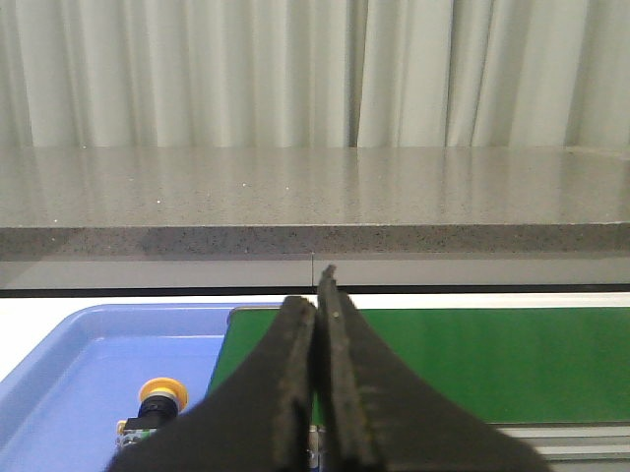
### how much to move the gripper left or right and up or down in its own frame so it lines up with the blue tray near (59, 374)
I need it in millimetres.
left by 229 mm, down by 219 mm

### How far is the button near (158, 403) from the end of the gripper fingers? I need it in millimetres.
about 303 mm

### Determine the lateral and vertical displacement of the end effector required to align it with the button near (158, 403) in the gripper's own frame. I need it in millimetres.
left by 116 mm, down by 193 mm

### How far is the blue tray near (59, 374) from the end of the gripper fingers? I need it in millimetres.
about 419 mm

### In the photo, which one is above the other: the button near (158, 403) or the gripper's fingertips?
the gripper's fingertips

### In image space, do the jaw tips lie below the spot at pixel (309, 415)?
no

